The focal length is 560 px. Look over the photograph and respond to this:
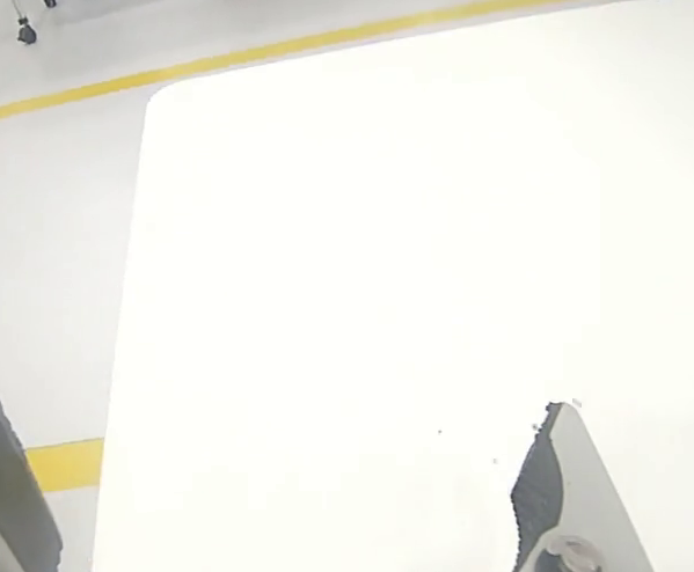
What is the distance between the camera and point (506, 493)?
0.240 metres

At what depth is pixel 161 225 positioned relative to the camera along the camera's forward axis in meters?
0.376

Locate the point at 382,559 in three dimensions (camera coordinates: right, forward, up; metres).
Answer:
(0.016, 0.222, -0.115)

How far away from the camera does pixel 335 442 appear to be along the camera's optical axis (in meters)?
0.261

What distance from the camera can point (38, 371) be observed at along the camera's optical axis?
1.273 m

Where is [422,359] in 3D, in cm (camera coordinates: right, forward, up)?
(3.9, 28.9, -3.8)

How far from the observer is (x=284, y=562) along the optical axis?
223 millimetres

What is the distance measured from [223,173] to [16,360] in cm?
119.6

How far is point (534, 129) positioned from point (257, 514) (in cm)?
31.3

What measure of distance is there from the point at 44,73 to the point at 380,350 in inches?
102.54

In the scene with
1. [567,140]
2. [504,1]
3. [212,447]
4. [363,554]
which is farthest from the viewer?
[504,1]

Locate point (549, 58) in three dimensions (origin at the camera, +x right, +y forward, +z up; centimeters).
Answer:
(15.1, 46.2, 16.9)

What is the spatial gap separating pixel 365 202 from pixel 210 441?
187mm

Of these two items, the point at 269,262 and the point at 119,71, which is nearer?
the point at 269,262

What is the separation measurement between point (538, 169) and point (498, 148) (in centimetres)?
3.2

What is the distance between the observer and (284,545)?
22.8cm

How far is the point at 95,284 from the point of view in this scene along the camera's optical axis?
1459 mm

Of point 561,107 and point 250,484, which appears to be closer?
point 250,484

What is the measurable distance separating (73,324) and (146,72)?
1.251 metres

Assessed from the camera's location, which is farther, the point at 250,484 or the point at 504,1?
the point at 504,1

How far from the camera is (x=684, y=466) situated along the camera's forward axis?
242mm

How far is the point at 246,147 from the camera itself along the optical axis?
1.401 ft

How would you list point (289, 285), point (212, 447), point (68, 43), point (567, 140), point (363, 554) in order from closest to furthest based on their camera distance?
point (363, 554) → point (212, 447) → point (289, 285) → point (567, 140) → point (68, 43)
